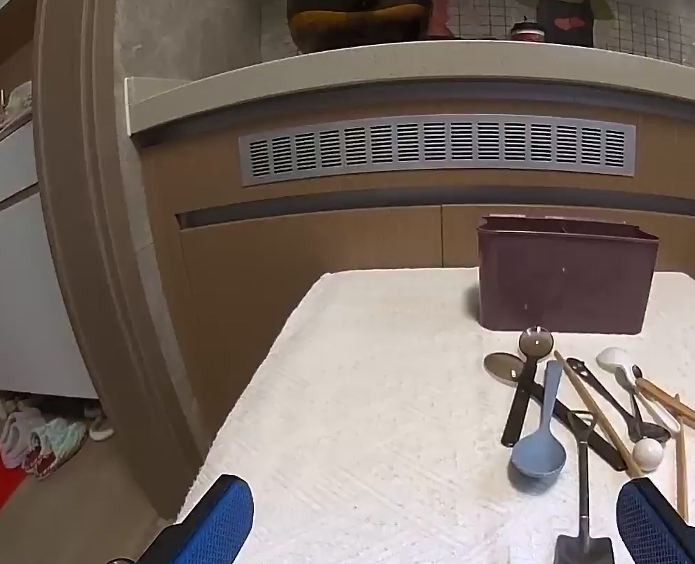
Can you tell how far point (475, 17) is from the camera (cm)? 97.5 cm
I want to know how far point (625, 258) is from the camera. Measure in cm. 35.5 cm
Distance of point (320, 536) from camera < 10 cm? no
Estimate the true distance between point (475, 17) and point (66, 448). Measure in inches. 67.5 in
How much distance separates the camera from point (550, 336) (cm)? 37.2 cm
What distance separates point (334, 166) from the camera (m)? 0.629 m
